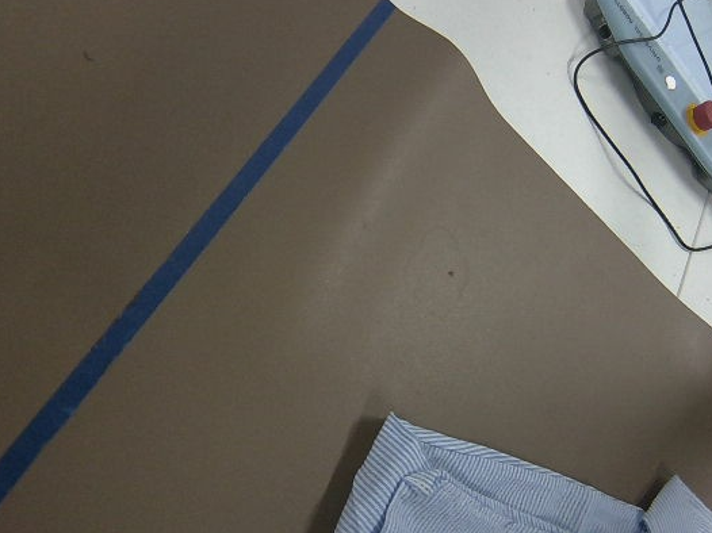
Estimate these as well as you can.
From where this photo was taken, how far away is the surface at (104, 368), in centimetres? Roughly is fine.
~26 cm.

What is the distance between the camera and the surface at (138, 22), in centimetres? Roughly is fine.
~30 cm.

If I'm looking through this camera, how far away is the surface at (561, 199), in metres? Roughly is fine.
~0.42 m.

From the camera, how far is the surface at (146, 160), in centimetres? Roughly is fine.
~28 cm.

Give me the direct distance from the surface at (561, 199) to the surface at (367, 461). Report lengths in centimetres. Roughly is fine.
~22 cm.

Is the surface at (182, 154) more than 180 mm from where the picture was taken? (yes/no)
Yes.

